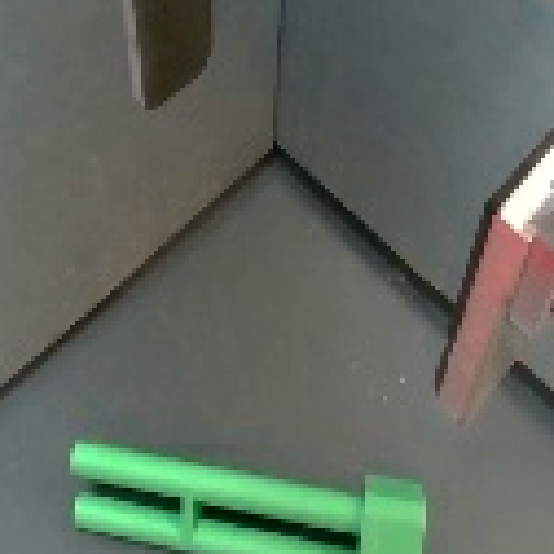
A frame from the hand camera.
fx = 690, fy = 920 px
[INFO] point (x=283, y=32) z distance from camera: 42 cm
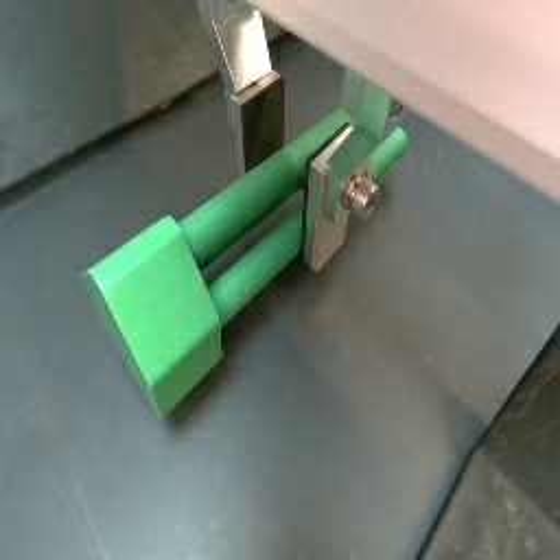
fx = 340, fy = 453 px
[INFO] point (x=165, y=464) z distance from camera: 11 cm
